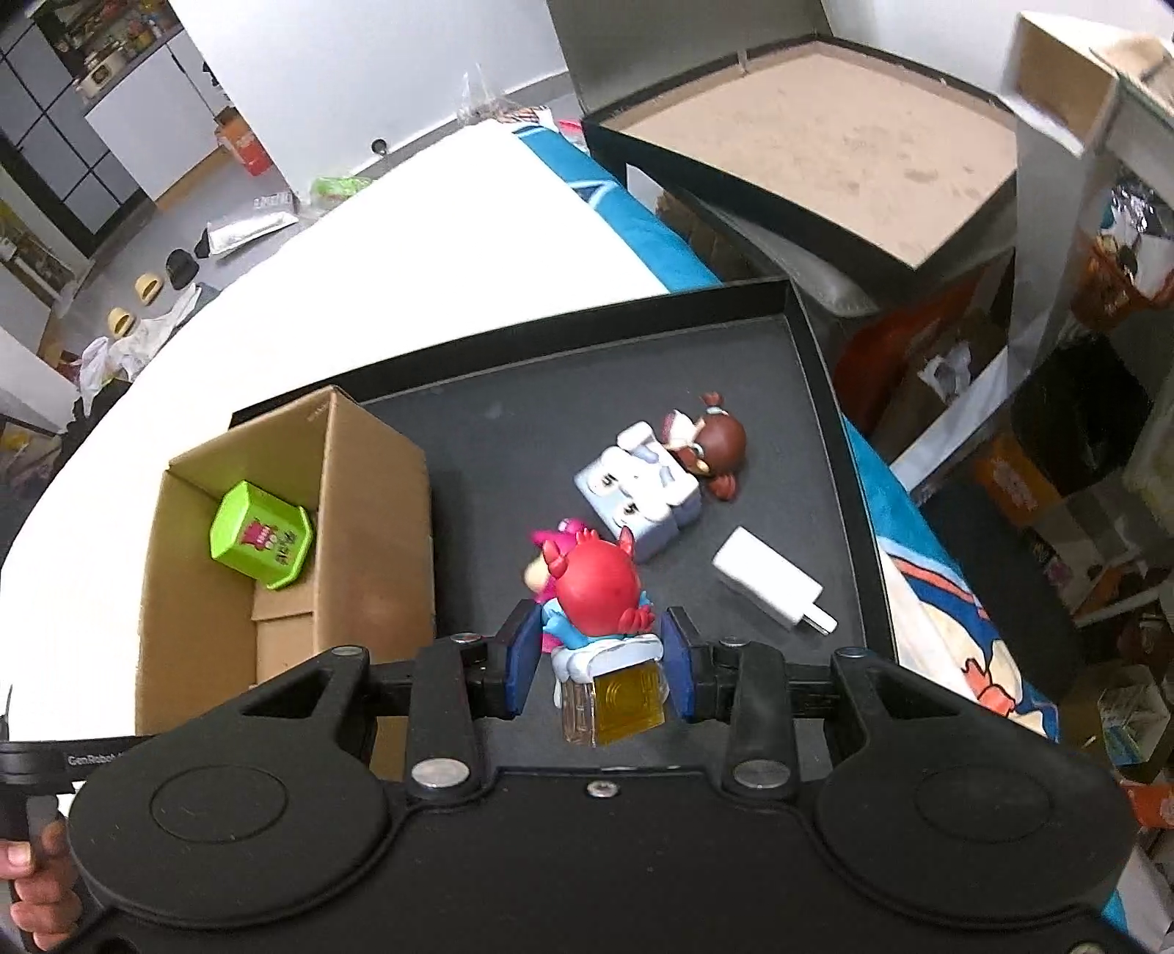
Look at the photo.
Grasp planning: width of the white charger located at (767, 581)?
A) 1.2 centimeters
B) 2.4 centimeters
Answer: B
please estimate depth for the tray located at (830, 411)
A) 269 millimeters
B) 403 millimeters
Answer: A
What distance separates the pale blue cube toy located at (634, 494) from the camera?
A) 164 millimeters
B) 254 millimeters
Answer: B
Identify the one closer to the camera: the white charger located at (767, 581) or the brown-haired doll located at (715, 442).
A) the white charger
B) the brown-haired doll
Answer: A
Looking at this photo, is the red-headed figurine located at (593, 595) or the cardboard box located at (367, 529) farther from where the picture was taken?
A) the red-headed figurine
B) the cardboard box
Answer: B
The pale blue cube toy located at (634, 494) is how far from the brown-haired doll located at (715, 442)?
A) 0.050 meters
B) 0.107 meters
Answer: A
